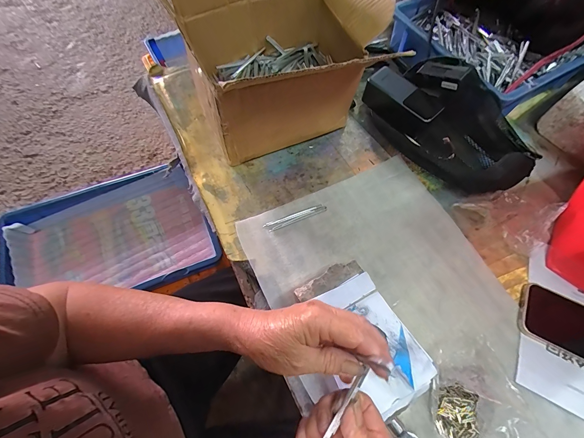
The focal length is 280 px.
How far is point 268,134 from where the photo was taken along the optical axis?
1.363 feet

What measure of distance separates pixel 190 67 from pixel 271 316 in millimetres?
498

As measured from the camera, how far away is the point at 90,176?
102.4 cm

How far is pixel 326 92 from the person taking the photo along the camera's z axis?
381mm

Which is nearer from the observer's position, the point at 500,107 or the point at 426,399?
the point at 426,399

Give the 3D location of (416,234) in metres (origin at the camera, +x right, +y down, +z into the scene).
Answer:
(0.185, 0.023, 0.423)

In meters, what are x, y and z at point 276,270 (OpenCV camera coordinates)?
(-0.022, 0.071, 0.389)

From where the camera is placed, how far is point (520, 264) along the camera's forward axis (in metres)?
0.401

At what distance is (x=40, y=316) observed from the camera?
0.766 ft

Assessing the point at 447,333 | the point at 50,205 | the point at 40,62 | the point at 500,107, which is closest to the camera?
the point at 447,333

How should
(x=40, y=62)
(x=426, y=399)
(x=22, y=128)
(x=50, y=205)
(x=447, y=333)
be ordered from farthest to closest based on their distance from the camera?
(x=40, y=62), (x=22, y=128), (x=50, y=205), (x=447, y=333), (x=426, y=399)

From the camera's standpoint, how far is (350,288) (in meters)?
0.343

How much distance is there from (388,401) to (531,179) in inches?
16.33

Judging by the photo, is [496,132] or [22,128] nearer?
[496,132]

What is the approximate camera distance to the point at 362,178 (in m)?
0.459

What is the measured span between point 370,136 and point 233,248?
303 millimetres

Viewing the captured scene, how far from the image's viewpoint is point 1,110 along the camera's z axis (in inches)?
41.63

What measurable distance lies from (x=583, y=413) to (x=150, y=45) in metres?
1.147

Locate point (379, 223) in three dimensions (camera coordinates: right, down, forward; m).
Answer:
(0.132, 0.006, 0.429)

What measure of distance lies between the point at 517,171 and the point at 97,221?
848mm

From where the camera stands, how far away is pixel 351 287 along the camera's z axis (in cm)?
34.4

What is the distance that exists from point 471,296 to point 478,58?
391 mm
